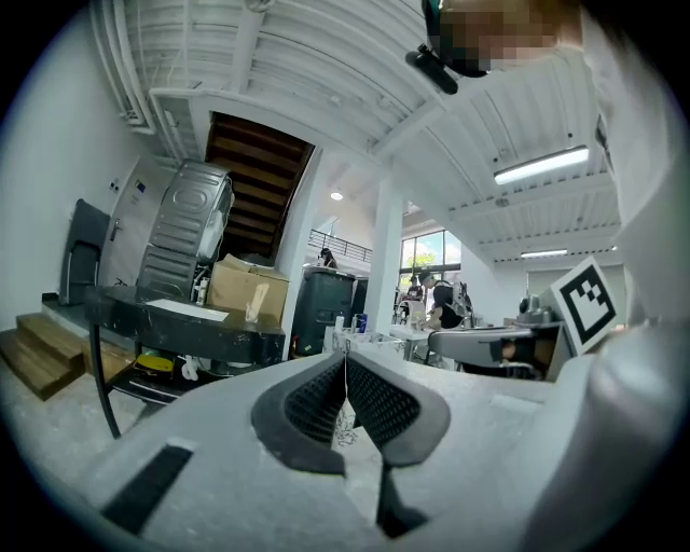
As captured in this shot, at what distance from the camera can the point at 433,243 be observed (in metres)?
6.80

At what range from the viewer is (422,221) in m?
5.79

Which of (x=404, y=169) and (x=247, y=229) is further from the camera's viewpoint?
(x=247, y=229)

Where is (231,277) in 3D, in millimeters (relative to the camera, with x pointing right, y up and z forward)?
(-779, -39, 967)

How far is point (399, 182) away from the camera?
189.9cm

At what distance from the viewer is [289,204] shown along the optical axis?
7.891 ft

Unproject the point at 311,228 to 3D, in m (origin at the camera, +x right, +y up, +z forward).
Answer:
(-0.344, 0.421, 1.517)

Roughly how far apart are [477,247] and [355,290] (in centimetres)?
379.0

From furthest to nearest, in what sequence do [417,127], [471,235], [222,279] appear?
[471,235] > [417,127] > [222,279]

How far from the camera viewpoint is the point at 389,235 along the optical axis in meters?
1.73

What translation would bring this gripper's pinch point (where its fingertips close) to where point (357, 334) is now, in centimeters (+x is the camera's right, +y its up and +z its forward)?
(8.1, -48.2, 122.1)

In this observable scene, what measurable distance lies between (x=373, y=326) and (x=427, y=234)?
690.6cm

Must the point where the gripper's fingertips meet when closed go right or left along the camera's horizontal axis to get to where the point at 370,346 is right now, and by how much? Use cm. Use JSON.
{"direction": "right", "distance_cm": 14.0}

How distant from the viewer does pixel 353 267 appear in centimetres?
687.7

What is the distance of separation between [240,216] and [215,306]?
2023 mm

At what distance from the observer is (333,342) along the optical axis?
114.9cm

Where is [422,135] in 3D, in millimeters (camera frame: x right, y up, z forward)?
(870, 1584, 1465)

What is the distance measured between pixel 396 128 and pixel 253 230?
2.62 metres

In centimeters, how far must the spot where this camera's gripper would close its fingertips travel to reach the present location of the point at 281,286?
112.5

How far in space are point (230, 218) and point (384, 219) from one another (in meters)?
2.35

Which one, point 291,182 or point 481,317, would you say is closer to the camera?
point 291,182

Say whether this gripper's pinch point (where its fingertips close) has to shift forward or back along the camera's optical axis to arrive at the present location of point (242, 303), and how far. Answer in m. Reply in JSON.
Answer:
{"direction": "forward", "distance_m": 0.895}

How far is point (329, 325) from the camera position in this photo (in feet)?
5.36

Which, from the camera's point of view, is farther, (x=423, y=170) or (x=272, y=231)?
(x=272, y=231)

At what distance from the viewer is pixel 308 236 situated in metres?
1.50

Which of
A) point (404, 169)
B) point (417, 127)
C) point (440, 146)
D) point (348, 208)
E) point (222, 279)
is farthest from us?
point (348, 208)

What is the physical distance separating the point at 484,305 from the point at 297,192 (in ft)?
20.75
